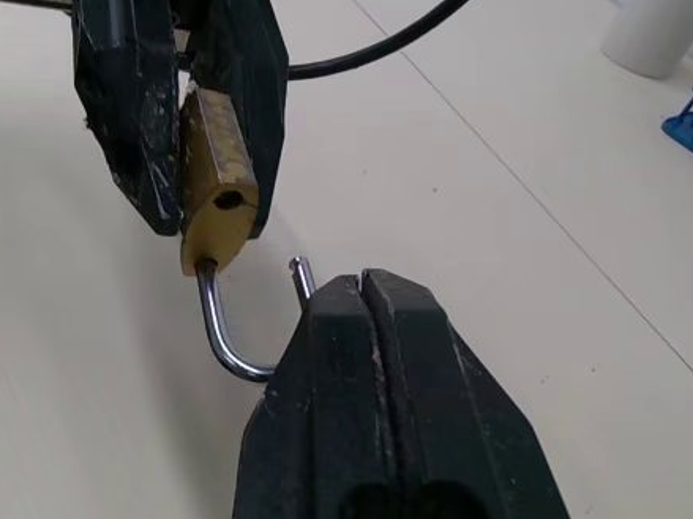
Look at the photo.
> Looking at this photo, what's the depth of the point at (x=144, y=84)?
~99 mm
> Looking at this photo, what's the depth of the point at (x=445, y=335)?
~74 mm
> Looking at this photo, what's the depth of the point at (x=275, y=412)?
~67 mm
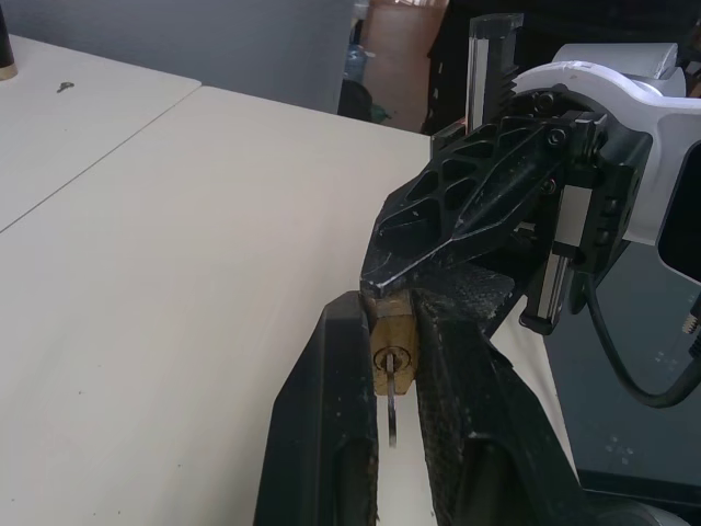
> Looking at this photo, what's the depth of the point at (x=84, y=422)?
~197 mm
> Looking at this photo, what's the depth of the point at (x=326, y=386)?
~66 mm
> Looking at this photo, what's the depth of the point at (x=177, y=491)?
~185 mm
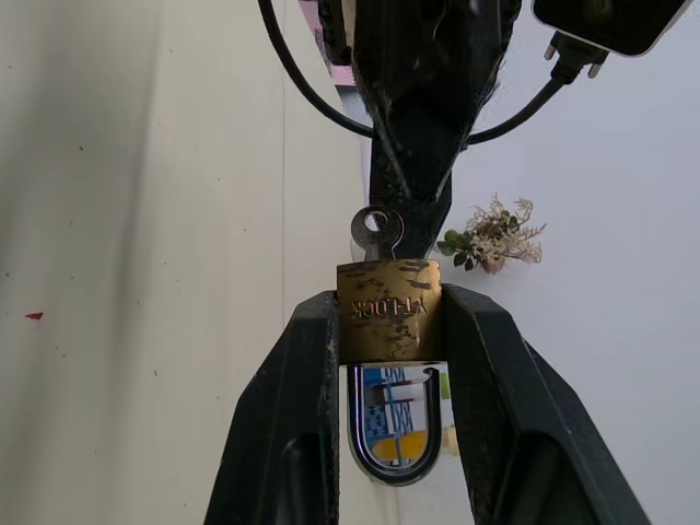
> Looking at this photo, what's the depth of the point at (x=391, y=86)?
~90 mm
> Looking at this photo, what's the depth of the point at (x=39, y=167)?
~182 mm
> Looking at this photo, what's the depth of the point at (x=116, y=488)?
~183 mm
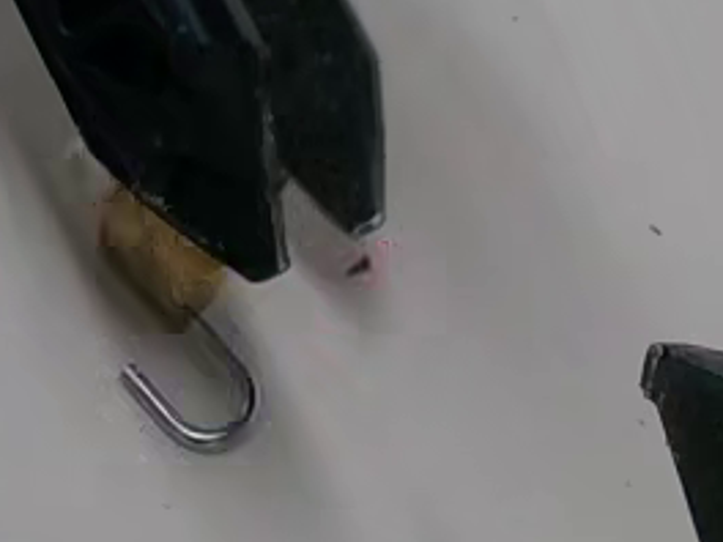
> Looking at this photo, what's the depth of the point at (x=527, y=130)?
~245 mm
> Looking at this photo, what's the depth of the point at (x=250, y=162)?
~152 mm
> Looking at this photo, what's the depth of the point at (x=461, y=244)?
~224 mm
